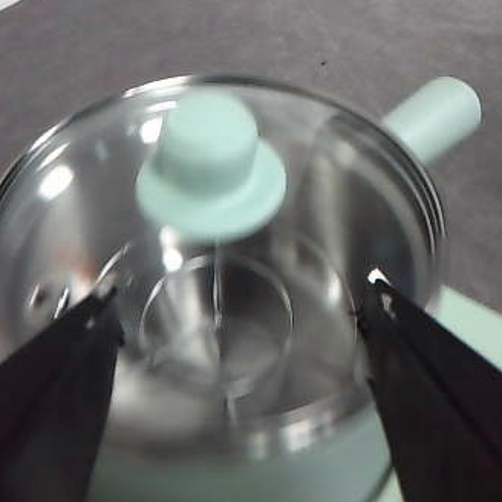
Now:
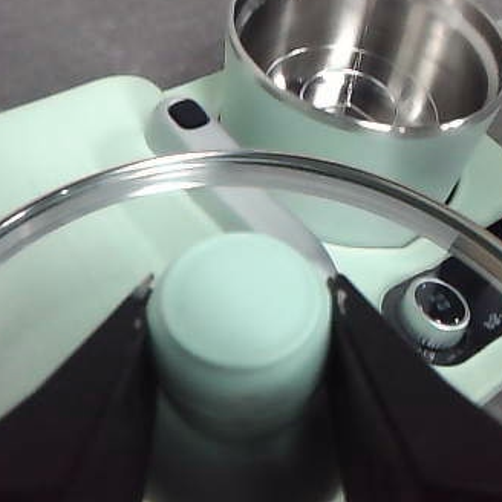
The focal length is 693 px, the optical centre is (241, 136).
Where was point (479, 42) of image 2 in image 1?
[371, 174]
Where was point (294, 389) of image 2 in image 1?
moved
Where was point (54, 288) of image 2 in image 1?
out of view
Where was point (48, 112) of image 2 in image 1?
out of view
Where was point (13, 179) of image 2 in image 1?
out of view
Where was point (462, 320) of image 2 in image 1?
out of view
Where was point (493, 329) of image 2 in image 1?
out of view
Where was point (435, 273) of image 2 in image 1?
out of view
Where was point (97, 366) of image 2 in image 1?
on the gripper
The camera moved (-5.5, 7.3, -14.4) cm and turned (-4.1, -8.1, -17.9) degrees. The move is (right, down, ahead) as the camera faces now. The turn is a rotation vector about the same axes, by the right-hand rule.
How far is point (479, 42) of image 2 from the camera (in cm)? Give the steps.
Match in image 1: (371, 174)
Lens distortion: small
With the camera's turn undone = (371, 174) rotated by (4.1, 8.1, 17.9) degrees = (463, 180)
Shift in y = 180 − 42 = 138 px
Pixels from centre = 180 − 136 = 44 px
Depth = (focal length × move down − pixels from centre × move ahead) / shift = (693 × 7.3 − 44 × (-14.4)) / 138 = (5058.9 − (-633.6)) / 138 = 5692.5 / 138 = 41.2 cm
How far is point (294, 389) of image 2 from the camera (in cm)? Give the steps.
Match in image 1: it moved, so can't triangulate
Estimated depth ≈ 10.3 cm
